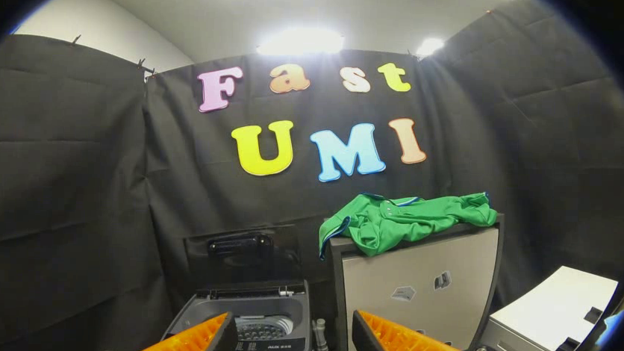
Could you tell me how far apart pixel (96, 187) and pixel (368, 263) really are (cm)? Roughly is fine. 94cm.
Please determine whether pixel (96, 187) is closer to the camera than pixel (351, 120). Yes.
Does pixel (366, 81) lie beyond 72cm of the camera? Yes.
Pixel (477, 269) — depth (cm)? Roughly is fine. 38cm.
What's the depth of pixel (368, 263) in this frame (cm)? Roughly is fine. 38cm.
